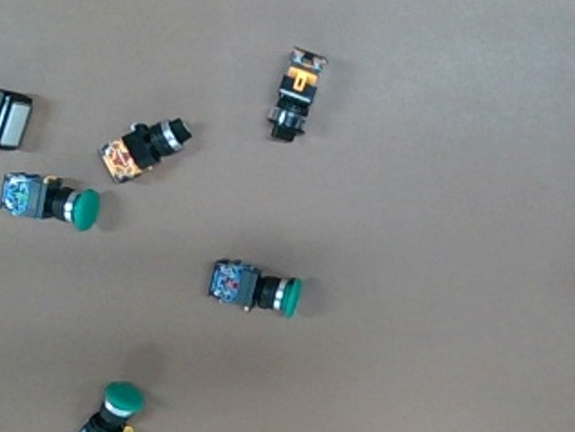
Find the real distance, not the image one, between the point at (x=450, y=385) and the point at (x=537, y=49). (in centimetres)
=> 31.2 centimetres
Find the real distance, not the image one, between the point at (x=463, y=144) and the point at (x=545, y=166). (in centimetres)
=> 7.5 centimetres
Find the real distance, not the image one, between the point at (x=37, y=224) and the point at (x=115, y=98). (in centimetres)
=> 13.8 centimetres
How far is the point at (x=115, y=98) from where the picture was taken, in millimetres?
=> 646 millimetres
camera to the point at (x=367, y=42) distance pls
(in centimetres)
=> 61.9 centimetres
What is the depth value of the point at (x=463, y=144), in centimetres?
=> 62.0 centimetres
